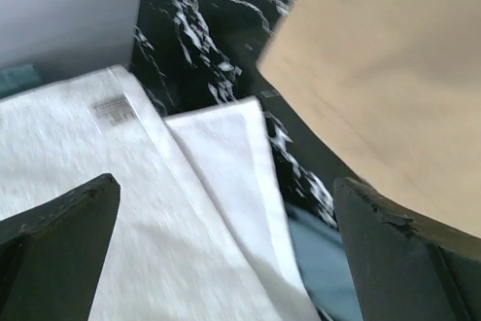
To get to the blue-grey garment at column 14, row 80, must the white cloth at column 181, row 297 move right or left in the picture?
1: left
2: right
1: left
The blue-grey garment at column 14, row 80 is fixed. To meet it, should the tan cloth at column 402, row 53 go farther from the camera or closer to the camera? Choose one of those two.
1: farther
2: closer
1: farther
Identify the direction, left or right, in which the tan cloth at column 402, row 53 must move to be horizontally centred in the picture.
1: left
2: right
1: left
Choose down or up: on screen, which way is the white cloth at column 181, row 297 from the blue-grey garment at column 14, row 80?
1: up
2: down
2: down
Using the tan cloth at column 402, row 53 as the origin, is the white cloth at column 181, row 297 up or down along the image's vertical axis?
1: down
2: up
1: down
